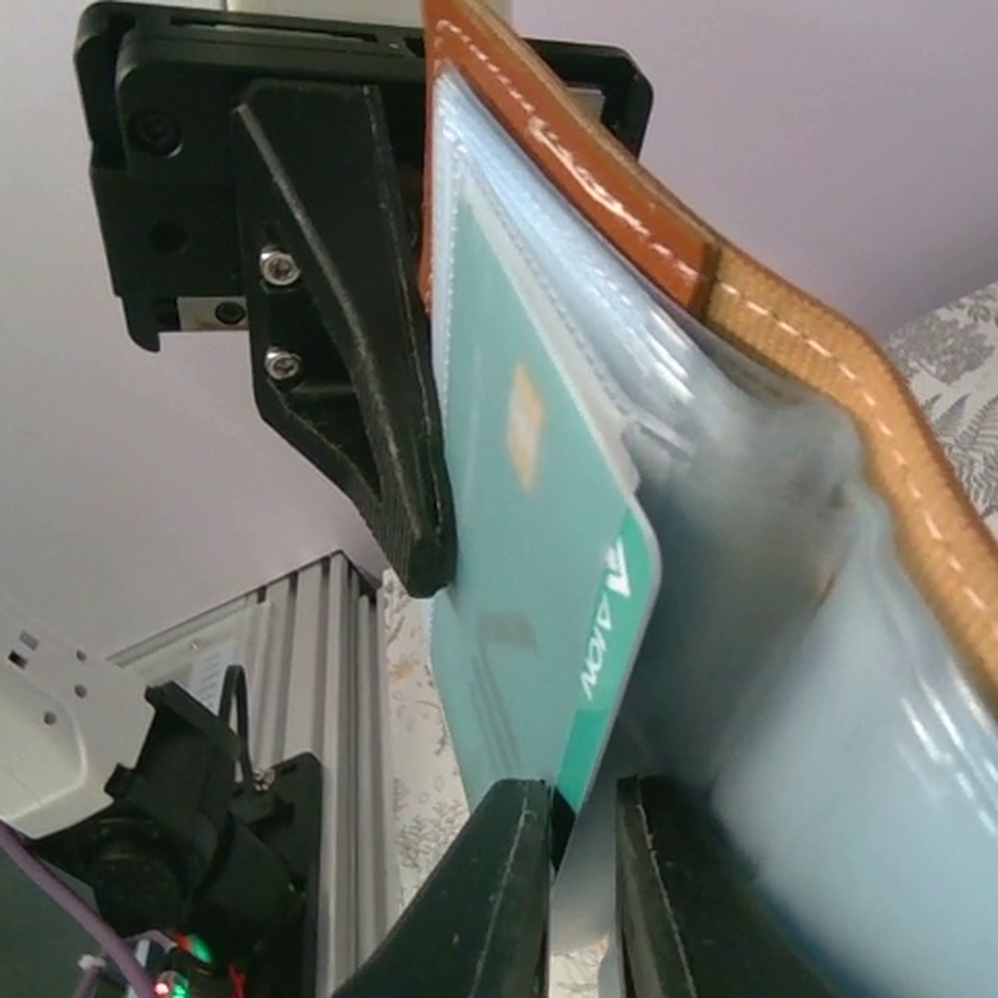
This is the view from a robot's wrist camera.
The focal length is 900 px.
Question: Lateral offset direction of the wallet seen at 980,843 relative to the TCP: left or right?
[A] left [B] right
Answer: [B]

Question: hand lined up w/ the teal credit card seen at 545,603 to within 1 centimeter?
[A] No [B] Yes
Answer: [A]

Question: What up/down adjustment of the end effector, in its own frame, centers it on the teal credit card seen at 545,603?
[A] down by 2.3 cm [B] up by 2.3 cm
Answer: [B]

